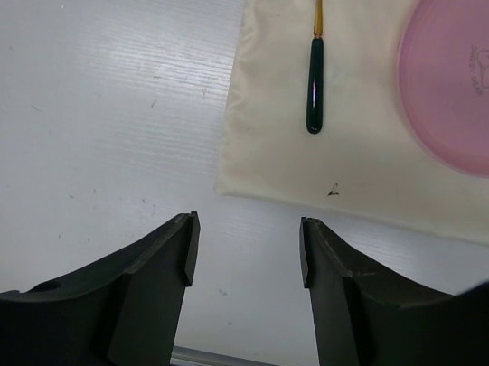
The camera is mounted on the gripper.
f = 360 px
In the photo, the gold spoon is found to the right of the gripper.
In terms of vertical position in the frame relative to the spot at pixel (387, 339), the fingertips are further up.
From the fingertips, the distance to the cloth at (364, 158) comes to 220 mm.
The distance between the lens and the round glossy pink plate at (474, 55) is 312 mm.
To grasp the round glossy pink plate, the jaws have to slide right.
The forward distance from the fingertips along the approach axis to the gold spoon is 172 mm.
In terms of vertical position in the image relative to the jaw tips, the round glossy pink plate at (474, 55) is further up.
